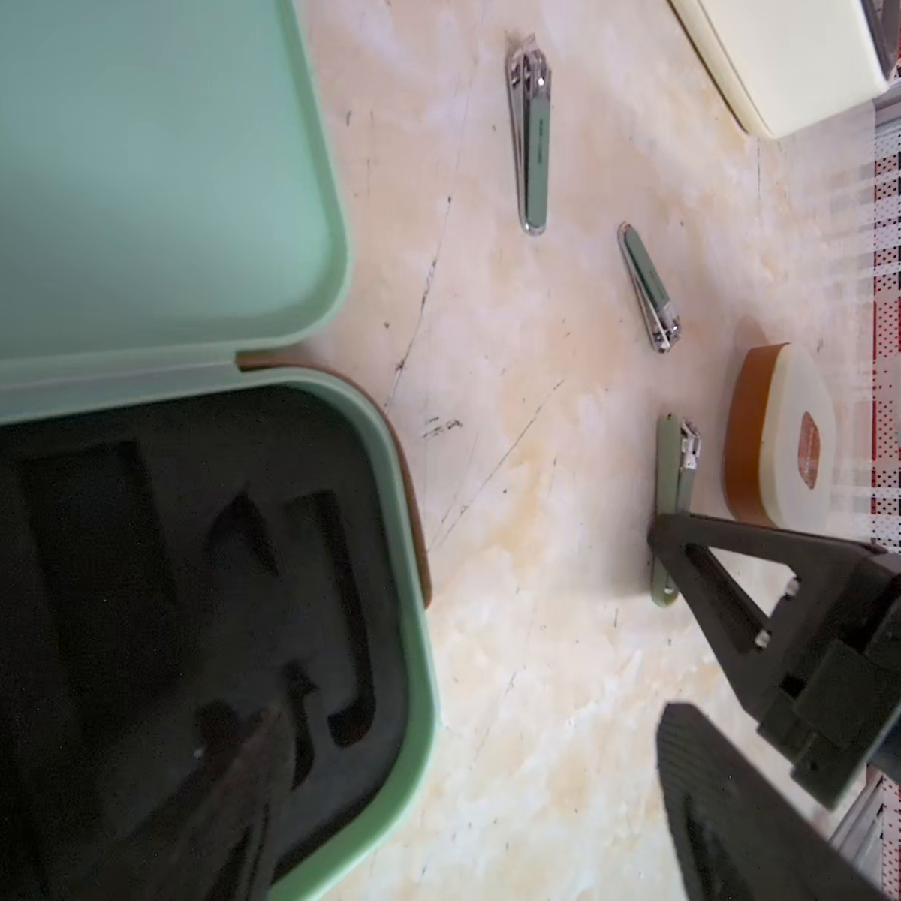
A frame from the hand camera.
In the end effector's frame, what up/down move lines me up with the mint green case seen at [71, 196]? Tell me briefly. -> Move the gripper 8.4 cm up.
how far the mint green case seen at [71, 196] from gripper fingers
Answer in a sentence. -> Right now, the mint green case seen at [71, 196] is 12.0 cm from the gripper tips.
